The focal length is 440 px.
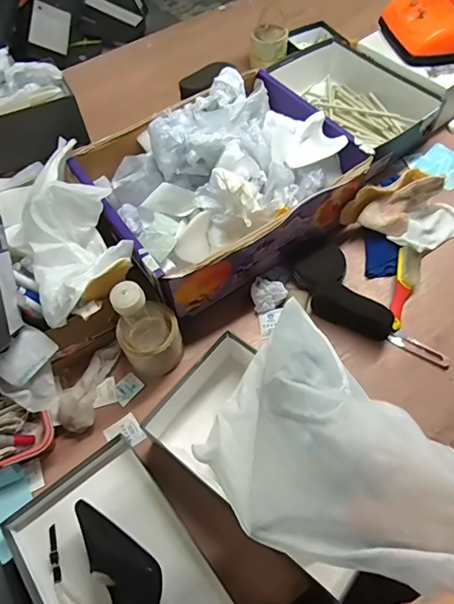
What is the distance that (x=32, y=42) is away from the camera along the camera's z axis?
77.76 inches

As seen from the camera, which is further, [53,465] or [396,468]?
[53,465]

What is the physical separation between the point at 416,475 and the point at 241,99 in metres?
0.67

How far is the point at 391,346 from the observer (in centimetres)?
68.5

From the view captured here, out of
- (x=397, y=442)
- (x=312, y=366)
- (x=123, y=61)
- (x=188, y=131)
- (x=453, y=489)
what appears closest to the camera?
(x=453, y=489)

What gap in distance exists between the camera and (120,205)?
76.0 cm

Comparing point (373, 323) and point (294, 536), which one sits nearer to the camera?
point (294, 536)

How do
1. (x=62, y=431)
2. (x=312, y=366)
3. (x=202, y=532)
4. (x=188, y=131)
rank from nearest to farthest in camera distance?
(x=312, y=366) → (x=202, y=532) → (x=62, y=431) → (x=188, y=131)

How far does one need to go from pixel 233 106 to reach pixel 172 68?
42.8 centimetres

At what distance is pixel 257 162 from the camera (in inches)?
29.11

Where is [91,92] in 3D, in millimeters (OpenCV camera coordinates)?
(-321, -497, 1044)

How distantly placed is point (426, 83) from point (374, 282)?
0.41m

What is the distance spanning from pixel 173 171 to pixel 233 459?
49.5 cm

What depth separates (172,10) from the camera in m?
2.39

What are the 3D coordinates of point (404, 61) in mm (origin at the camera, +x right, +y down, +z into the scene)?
(343, -465, 855)

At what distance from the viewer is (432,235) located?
775 millimetres

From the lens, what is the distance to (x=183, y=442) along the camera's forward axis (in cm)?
61.0

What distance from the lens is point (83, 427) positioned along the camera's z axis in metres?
0.62

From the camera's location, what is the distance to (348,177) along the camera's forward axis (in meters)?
0.68

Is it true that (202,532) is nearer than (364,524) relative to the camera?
No

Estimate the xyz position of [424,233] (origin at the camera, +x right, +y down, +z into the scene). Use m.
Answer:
(0.345, -0.120, 0.771)

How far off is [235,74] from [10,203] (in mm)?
443

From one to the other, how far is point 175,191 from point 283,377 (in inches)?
16.96
